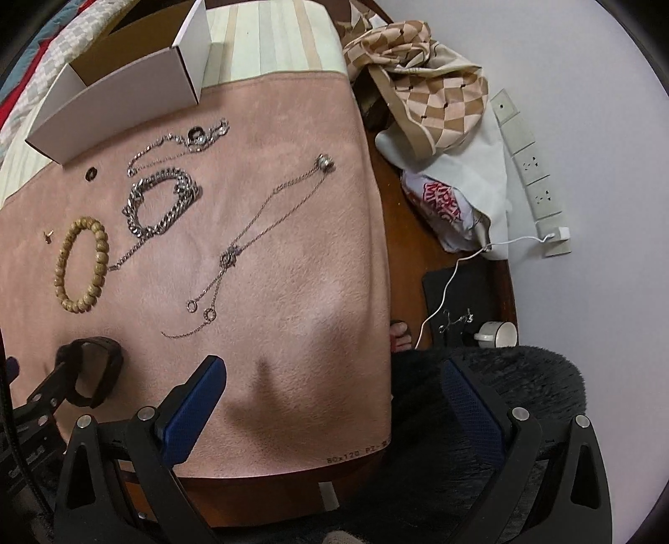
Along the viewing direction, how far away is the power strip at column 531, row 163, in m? The depth is 0.431 m.
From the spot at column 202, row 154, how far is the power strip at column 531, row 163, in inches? ~26.3 in
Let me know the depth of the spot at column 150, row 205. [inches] It's 5.9 in away.
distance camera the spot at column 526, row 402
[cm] That's 14.1 cm.
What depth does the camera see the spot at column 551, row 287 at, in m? Looks like 0.465 m.
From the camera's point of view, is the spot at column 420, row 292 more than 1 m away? Nope
